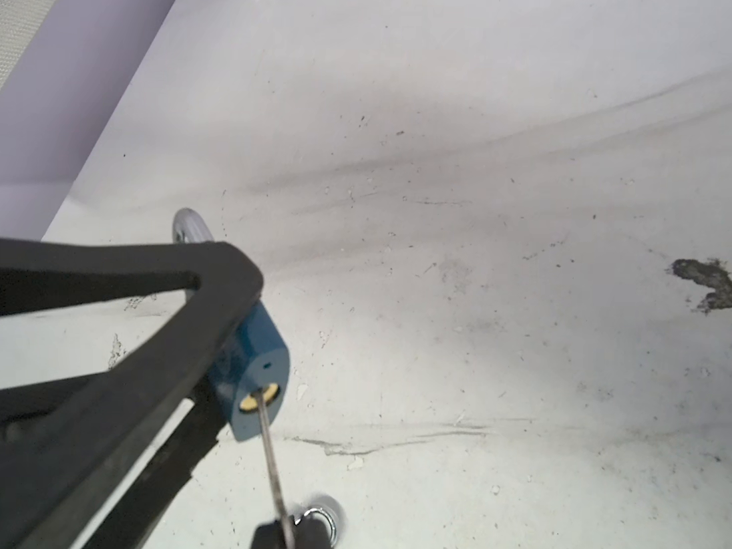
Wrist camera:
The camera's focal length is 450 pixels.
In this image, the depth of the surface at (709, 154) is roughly two hundred eighty-seven millimetres.
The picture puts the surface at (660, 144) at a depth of two hundred ninety-five millimetres.
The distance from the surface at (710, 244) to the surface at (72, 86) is five hundred fifty-nine millimetres.
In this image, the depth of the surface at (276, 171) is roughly three hundred sixty-eight millimetres.
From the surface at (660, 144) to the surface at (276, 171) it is two hundred fifty-two millimetres.
